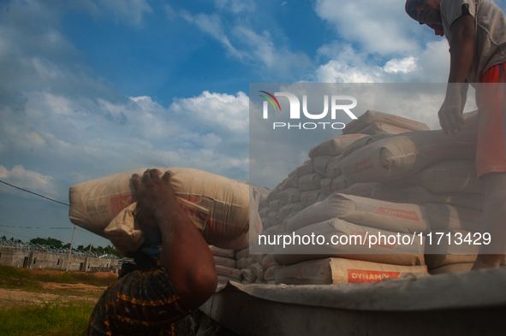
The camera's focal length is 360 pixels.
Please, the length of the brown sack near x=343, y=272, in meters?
About 0.60 metres
